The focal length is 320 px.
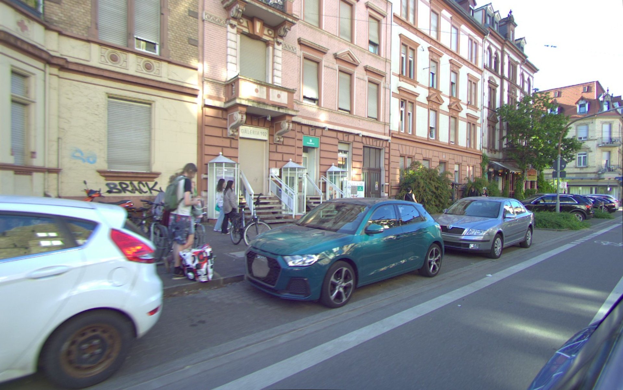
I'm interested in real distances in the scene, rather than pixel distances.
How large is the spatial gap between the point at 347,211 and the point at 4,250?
4.87 metres

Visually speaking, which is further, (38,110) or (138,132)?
(138,132)

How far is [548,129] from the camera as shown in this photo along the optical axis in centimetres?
2771

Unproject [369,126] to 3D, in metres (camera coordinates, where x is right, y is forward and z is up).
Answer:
(3.60, 18.59, 3.59)

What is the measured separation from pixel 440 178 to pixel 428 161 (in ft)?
9.56

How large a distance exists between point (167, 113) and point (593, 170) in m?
57.3

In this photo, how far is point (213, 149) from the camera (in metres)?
12.2

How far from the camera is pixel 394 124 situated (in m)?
20.1

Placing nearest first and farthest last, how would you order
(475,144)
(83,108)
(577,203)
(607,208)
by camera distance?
(83,108), (577,203), (607,208), (475,144)

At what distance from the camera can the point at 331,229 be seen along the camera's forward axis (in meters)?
4.97

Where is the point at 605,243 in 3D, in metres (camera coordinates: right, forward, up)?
(9.24, 9.97, -1.56)

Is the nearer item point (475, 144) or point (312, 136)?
point (312, 136)

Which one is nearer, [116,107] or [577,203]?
[116,107]

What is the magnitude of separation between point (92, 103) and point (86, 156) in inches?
61.3

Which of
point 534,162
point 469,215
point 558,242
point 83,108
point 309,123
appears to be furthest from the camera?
point 534,162

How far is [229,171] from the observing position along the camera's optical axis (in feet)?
39.9

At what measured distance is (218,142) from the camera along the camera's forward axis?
12.4 metres

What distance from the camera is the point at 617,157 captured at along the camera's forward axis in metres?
45.2

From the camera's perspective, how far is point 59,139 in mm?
9198

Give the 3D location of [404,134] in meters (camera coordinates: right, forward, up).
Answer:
(6.19, 20.51, 3.49)

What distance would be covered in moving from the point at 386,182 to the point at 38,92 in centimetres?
1635

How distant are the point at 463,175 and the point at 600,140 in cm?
3475

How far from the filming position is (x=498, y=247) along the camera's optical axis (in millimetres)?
7760
